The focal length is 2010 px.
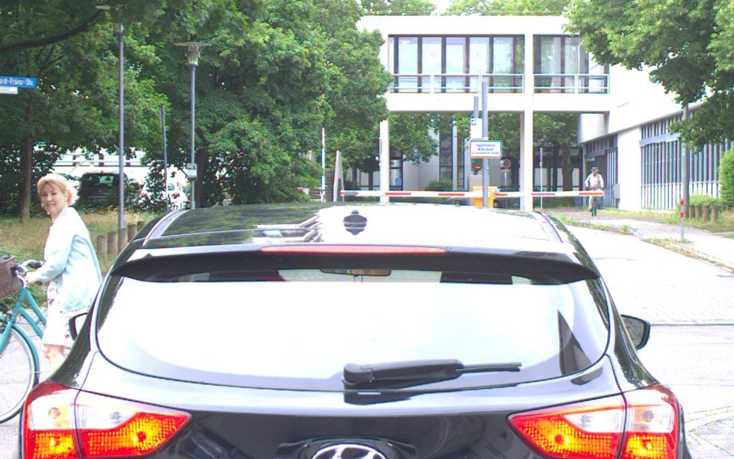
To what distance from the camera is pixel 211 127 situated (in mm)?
56862

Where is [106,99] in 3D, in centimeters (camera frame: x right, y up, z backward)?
(-637, 315, -4922)

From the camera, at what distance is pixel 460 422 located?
4.43m

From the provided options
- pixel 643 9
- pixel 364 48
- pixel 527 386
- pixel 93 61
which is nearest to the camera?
pixel 527 386

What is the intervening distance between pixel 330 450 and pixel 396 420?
176mm

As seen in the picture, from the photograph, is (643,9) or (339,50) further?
(339,50)

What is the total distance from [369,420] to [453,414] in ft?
0.82

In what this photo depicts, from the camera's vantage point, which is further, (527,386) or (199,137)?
(199,137)

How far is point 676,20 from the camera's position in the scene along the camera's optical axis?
47.1m

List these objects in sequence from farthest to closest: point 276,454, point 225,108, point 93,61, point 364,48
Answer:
point 364,48
point 225,108
point 93,61
point 276,454

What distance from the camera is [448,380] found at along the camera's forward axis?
16.5 ft

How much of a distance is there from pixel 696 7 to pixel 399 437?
4391 cm

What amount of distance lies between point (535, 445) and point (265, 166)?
55.5 meters

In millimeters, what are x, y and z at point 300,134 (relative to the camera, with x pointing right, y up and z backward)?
(-1886, 2681, -57254)

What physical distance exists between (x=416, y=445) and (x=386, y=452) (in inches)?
6.1

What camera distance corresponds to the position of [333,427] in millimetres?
4463

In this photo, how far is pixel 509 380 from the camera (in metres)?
4.99

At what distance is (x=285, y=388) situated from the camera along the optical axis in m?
5.00

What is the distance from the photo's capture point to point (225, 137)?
2215 inches

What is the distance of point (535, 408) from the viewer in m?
4.56

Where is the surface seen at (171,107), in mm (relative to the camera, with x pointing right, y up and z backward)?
(-4838, 3003, -49744)

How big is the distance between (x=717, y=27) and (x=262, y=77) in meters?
13.7

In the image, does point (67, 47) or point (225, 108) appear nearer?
point (67, 47)
